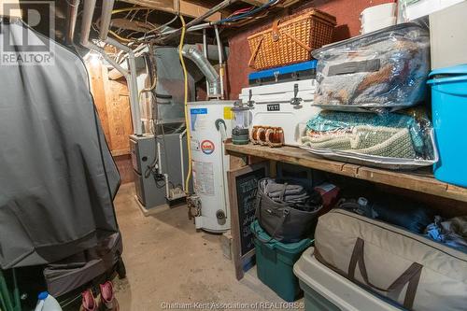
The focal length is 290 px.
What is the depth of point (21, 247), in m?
1.332
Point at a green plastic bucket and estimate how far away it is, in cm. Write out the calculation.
Pixel: (278, 262)
Endpoints: (257, 220), (294, 300)
Span in the image = √((294 − 257)² + (300 − 220)²) = 88 px
Physical span ≈ 51.8 cm
Distance = focal length × physical span ÷ span in the image = 290 × 51.8 ÷ 88 = 170.7 cm
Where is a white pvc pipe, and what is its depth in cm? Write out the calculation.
Pixel: (131, 85)
Endpoints: (118, 41), (141, 134)
Span in the image = √((141 − 118)² + (134 − 41)²) = 96 px
Physical span ≈ 95.5 cm
Distance = focal length × physical span ÷ span in the image = 290 × 95.5 ÷ 96 = 288.5 cm
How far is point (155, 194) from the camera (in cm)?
302.2
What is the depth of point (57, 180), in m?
1.403
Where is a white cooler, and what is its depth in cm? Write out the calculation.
Pixel: (282, 106)
Endpoints: (239, 98), (318, 112)
Span in the image = √((318 − 239)² + (112 − 98)²) = 80 px
Physical span ≈ 45.1 cm
Distance = focal length × physical span ÷ span in the image = 290 × 45.1 ÷ 80 = 163.5 cm
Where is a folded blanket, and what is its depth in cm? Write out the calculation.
Pixel: (372, 134)
Endpoints: (306, 129), (431, 138)
Span in the image = √((431 − 306)² + (138 − 129)²) = 125 px
Physical span ≈ 49.4 cm
Distance = focal length × physical span ÷ span in the image = 290 × 49.4 ÷ 125 = 114.6 cm
